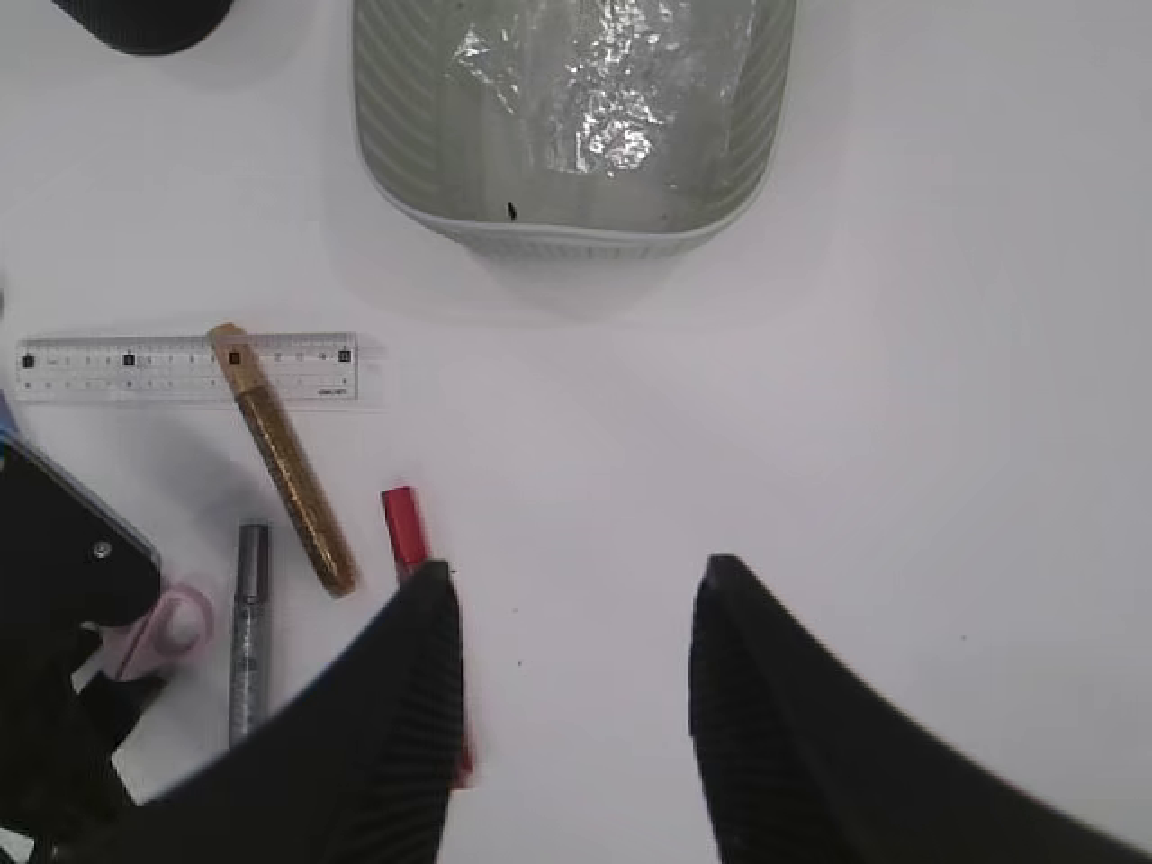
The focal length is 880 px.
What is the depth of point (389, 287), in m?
0.400
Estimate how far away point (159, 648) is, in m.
0.390
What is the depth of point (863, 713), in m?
0.080
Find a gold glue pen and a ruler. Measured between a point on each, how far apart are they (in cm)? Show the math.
Gold glue pen: at (314, 521), depth ~ 38.0 cm
Ruler: at (310, 368), depth ~ 39.7 cm
Offset in the image plane ~ 6.7 cm
Depth offset = 39.7 - 38.0 = 1.7 cm
Total distance = sqrt(offset in the image plane**2 + depth offset**2) = sqrt(6.7**2 + 1.7**2) = 6.9 cm
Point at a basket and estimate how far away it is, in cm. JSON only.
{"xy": [438, 143], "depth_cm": 39.6}
